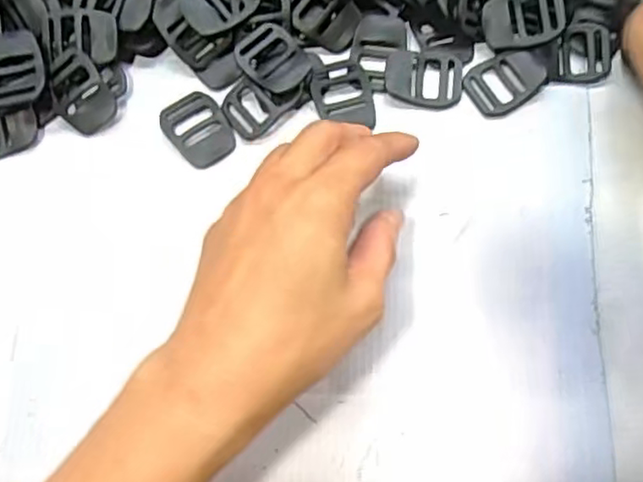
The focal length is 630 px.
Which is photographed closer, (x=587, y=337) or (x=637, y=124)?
(x=587, y=337)

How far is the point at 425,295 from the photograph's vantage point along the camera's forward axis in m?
0.29

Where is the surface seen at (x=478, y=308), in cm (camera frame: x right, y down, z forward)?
(7.1, 3.1, 28.8)

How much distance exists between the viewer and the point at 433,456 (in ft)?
0.89

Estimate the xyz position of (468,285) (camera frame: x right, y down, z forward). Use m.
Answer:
(0.068, 0.020, 0.291)

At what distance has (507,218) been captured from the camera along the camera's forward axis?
297mm

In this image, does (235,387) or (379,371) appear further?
(379,371)

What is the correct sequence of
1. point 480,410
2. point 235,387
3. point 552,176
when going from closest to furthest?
point 235,387, point 480,410, point 552,176

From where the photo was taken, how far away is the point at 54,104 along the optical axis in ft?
1.02

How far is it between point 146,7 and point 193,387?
20.4 cm

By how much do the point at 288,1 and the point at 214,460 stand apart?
0.731ft

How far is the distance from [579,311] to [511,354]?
0.04m

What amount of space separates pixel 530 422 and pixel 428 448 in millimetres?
46

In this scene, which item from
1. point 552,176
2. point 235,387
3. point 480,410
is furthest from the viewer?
point 552,176

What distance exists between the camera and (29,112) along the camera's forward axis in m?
0.31

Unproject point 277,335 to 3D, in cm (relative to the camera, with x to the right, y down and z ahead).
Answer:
(-1.4, 3.1, 20.5)

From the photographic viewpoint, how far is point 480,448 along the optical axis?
27.2 cm

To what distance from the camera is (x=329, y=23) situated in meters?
0.33

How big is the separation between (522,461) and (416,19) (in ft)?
0.72

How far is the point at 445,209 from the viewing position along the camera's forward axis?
301 millimetres

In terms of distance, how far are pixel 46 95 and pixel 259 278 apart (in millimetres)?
171

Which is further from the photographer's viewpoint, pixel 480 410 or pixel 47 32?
pixel 47 32

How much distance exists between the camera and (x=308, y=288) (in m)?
0.21
